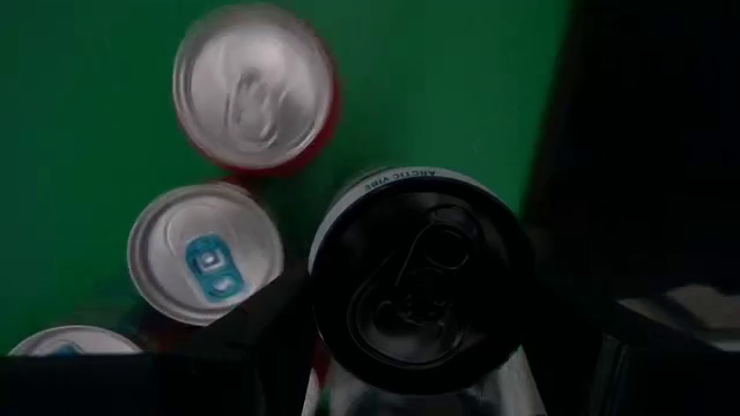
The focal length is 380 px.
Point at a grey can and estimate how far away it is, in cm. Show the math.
Location: (204, 238)
Edges: (140, 291), (261, 205)
Span in the image = sqrt((261 - 140)^2 + (291 - 205)^2) = 148 px
Real span: about 5.1 cm
Distance from the camera = focal length * real span / span in the image = 380 * 5.1 / 148 = 13.1 cm
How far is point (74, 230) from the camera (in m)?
0.242
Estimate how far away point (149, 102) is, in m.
0.234
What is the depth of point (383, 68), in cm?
25.5
